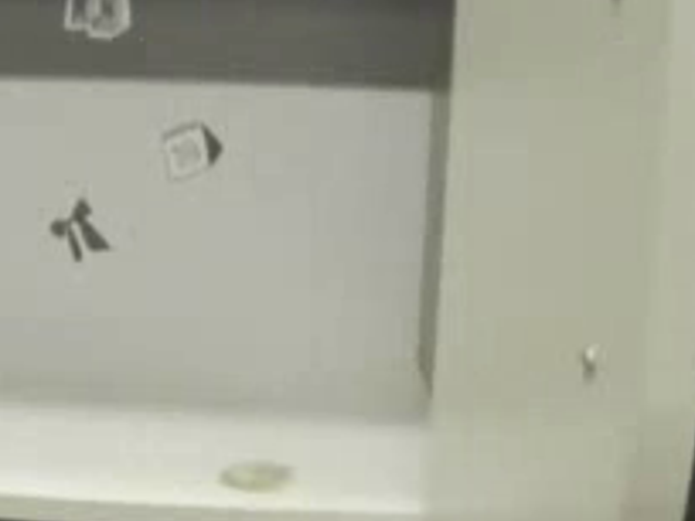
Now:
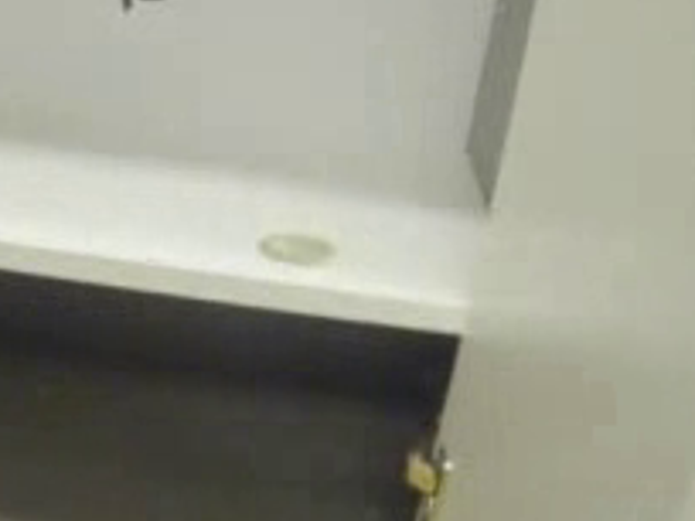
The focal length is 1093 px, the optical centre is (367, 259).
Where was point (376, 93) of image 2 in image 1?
[318, 321]
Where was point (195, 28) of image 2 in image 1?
[144, 275]
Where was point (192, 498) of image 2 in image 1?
out of view
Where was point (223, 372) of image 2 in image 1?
out of view
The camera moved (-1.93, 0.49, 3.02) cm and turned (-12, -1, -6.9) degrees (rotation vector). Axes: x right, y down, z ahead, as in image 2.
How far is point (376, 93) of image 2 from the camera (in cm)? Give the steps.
Match in image 1: (318, 321)
Lens distortion: too large to triangulate
Depth by eye ≈ 69.3 cm
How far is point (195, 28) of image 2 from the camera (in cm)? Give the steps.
Match in image 1: (144, 275)
Lens distortion: too large to triangulate
Depth by eye ≈ 67.6 cm
